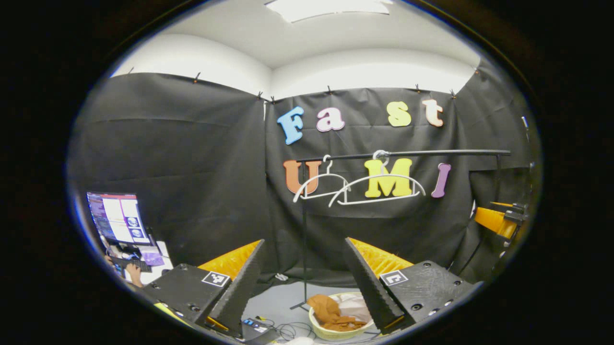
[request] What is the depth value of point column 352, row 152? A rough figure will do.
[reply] Looks like 100 cm.
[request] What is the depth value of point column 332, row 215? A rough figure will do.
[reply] Roughly 108 cm.
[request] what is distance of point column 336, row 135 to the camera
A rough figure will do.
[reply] Depth: 104 cm.
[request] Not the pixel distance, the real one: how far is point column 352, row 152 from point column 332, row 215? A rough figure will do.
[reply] 52 cm or so.
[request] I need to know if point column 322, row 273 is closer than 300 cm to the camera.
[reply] yes
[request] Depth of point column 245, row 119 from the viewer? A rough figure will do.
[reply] It's about 107 cm away.
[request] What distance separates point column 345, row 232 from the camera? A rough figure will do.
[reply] Approximately 106 cm.
